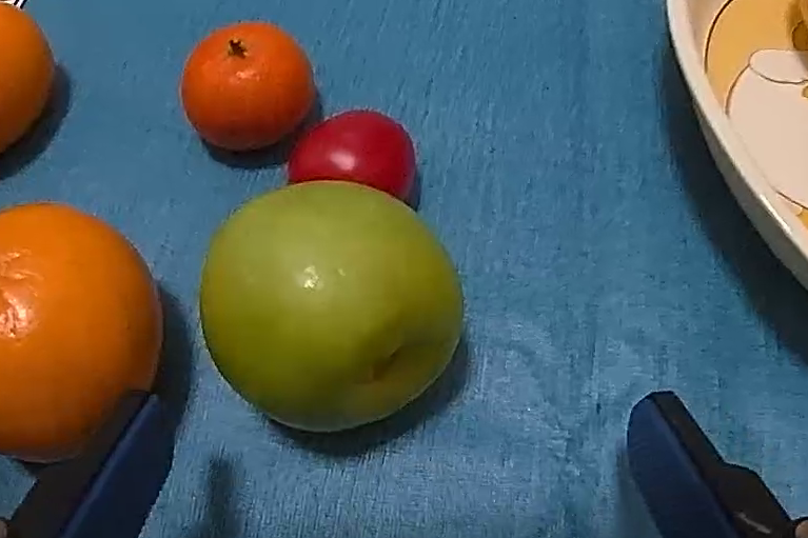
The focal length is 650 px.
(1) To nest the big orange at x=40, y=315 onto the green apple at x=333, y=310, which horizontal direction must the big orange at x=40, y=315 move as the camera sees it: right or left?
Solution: right
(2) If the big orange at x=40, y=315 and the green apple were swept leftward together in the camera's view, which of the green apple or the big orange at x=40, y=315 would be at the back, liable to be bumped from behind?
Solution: the green apple
